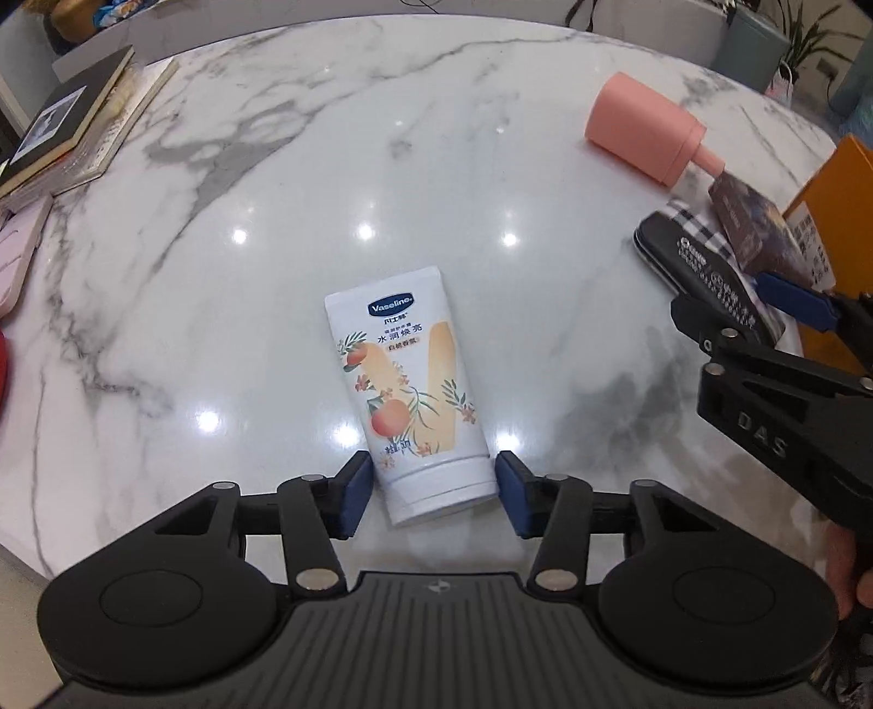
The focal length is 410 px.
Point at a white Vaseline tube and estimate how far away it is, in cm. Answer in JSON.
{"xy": [392, 331], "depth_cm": 16.3}
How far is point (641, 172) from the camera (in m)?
0.235
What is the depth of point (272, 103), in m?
0.262
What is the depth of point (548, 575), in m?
0.061
